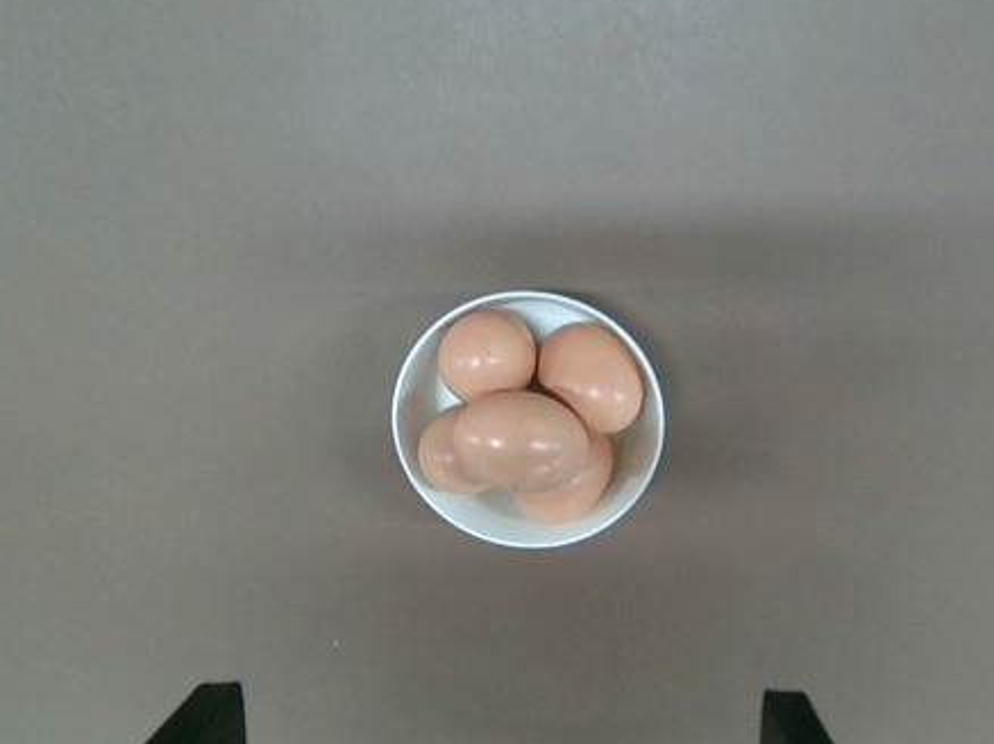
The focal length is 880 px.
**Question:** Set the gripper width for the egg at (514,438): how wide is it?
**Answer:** 55 millimetres

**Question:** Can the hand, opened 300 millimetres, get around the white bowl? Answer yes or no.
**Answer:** Yes

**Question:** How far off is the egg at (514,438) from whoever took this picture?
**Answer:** 355 millimetres

